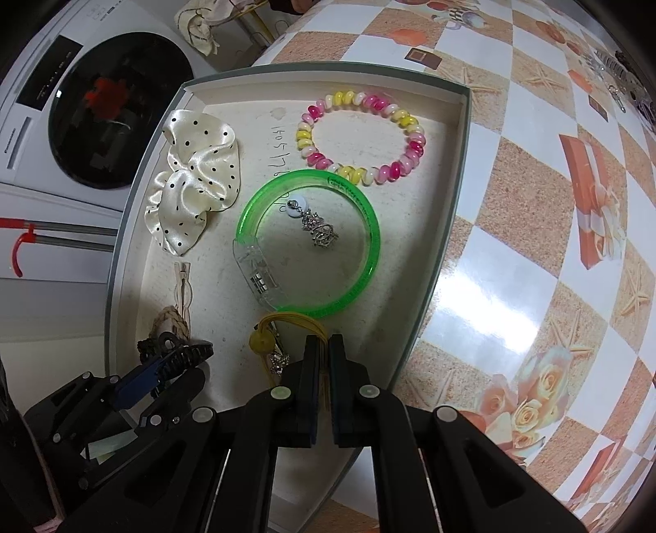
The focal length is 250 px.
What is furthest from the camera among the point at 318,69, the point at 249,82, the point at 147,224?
the point at 147,224

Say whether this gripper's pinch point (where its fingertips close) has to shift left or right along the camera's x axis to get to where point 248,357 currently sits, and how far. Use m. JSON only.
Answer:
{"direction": "left", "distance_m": 0.045}

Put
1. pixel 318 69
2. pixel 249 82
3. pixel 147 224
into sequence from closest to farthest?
pixel 318 69, pixel 249 82, pixel 147 224

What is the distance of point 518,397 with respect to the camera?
0.100 metres

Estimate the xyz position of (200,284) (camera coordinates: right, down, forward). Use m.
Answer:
(-0.081, 0.003, 0.156)

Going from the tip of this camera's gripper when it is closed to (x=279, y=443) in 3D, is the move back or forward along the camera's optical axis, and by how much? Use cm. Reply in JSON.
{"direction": "back", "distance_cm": 6.4}

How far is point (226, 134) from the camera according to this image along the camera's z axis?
0.430ft

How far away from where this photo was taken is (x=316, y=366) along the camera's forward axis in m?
0.096

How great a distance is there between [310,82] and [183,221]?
0.379 feet

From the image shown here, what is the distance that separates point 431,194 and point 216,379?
0.173m

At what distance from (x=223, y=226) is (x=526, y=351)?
198 millimetres

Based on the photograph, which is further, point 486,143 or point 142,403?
point 142,403

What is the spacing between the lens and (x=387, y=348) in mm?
122

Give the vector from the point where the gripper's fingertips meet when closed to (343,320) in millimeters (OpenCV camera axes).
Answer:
(10, -15, -1)

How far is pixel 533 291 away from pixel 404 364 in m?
0.089

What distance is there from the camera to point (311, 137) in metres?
0.134

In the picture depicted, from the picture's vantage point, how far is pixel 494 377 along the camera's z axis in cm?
10.7

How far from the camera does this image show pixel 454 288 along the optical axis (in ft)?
0.383

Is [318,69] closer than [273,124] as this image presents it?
Yes

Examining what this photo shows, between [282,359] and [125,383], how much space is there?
0.343 feet

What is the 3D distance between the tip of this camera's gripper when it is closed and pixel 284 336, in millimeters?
23

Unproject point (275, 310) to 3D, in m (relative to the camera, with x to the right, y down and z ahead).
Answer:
(-0.024, 0.016, 0.128)

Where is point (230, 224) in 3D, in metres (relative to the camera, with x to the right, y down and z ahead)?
(-0.057, -0.035, 0.150)

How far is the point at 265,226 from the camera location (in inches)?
5.58

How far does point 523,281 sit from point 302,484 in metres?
0.189

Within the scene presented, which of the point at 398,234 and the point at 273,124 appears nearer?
the point at 398,234

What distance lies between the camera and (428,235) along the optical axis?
0.384 ft
